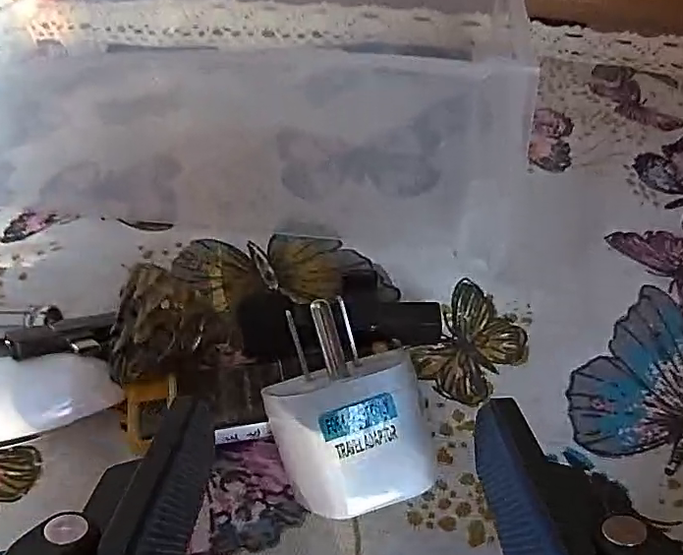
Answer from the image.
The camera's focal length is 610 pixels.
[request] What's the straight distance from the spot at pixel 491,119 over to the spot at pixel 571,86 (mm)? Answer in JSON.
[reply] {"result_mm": 165}
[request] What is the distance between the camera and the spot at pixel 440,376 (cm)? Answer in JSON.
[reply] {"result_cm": 17.2}
